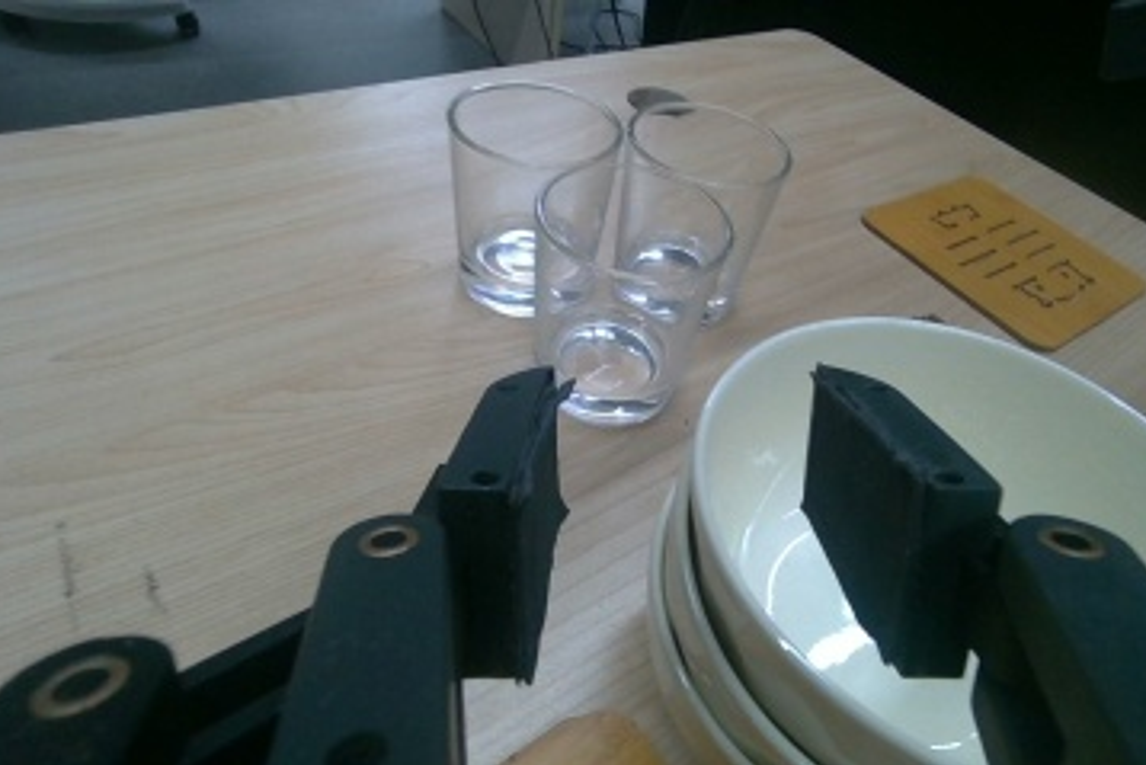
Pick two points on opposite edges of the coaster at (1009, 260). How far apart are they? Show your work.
Physical size ≈ 13.7 cm
Opposite edges: (906, 198), (1099, 320)
Apparent size = √((1099 - 906)² + (320 - 198)²) = 228 px
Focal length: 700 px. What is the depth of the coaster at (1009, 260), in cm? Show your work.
Depth = focal length · physical size / apparent size = 700 · 13.7 / 228 = 42.1 cm
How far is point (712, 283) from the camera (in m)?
0.252
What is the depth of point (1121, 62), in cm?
23.6
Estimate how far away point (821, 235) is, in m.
0.423
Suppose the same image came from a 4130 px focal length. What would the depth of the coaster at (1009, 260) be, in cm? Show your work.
Depth = focal length · physical size / apparent size = 4130 · 13.7 / 228 = 248.2 cm
